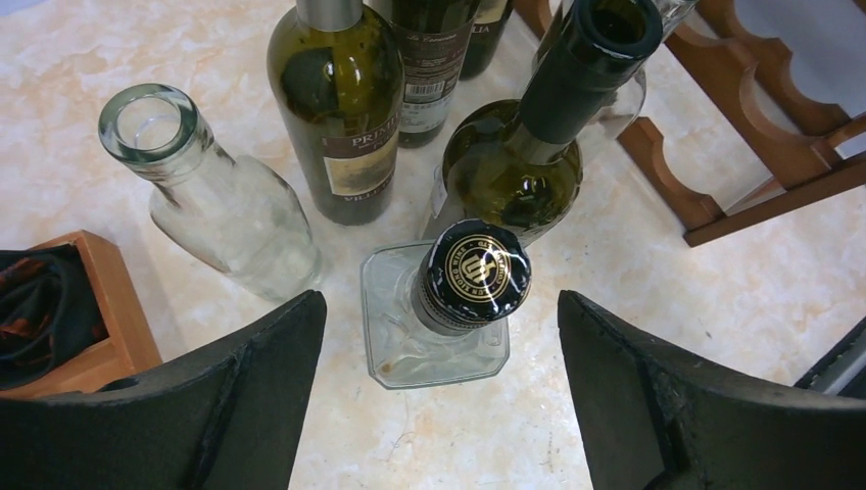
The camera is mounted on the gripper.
**How far forward must the end effector still travel before its fingertips draw level with the olive-green wine bottle at pixel [510, 176] in centimetres? Leave out the unit.**
7.5

